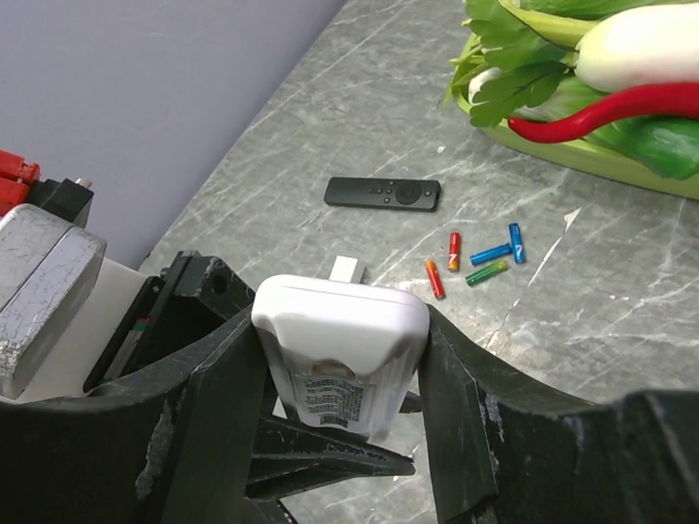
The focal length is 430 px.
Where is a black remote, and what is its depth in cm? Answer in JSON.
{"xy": [379, 193], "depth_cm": 53.2}
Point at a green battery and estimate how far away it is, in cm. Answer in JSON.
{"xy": [496, 268], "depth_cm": 44.4}
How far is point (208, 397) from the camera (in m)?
0.087
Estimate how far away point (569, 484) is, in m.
0.046
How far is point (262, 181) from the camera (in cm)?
63.9
